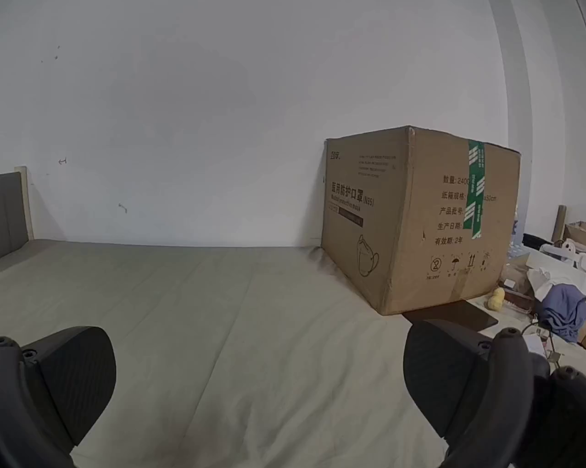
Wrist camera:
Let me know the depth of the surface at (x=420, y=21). ~1025 mm
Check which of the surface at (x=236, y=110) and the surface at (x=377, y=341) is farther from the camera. The surface at (x=236, y=110)
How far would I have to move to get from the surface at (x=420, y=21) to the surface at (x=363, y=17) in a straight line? ~387 mm
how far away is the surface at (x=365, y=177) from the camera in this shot ~788 mm
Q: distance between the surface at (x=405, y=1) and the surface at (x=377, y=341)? ~1627 mm
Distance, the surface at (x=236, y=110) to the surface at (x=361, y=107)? ~586 mm
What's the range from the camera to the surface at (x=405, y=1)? ~974 mm
